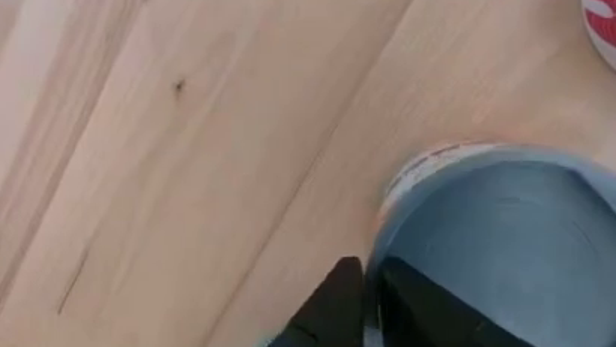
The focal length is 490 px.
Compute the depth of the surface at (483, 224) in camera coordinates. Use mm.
101 millimeters

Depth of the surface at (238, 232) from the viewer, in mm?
212 millimeters

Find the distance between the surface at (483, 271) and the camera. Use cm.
10.2 centimeters

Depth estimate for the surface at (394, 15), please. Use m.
0.188 meters

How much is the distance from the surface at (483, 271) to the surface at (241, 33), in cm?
14.0 centimeters

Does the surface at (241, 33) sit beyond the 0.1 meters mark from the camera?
yep

